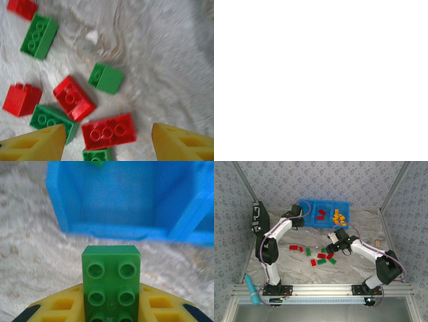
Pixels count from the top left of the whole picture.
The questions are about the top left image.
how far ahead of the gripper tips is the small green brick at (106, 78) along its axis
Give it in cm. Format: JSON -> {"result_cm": 7.4}
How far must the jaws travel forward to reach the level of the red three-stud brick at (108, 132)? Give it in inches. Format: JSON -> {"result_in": 1.9}
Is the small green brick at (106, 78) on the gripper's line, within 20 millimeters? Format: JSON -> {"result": true}
